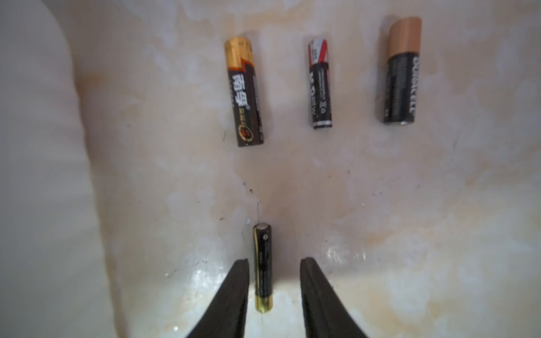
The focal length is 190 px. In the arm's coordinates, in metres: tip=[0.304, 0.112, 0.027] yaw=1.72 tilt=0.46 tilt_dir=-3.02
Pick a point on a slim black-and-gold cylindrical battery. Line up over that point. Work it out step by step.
Slim black-and-gold cylindrical battery: at (262, 229)
Where the gripper would land: (273, 263)
Offset right in the picture ~ -0.006 m
Offset up in the picture ~ 0.018 m
Picture right, in the arm's axes = (cos(yaw), sin(yaw)) = (cos(1.72), sin(1.72)) = (-0.149, 0.989)
Picture up, in the arm's axes = (-sin(yaw), cos(yaw)) = (-0.989, -0.149)
Move = offset right * picture right + offset up * picture up = -0.006 * (-0.149, 0.989) + 0.018 * (-0.989, -0.149) = (-0.017, -0.009) m
New position = tip + move = (0.304, 0.112) + (-0.017, -0.009) = (0.287, 0.103) m
Length of the move = sqrt((-0.017)**2 + (-0.009)**2) = 0.019 m
Lined up before moving (within 0.02 m)? 0.019 < 0.02, so yes
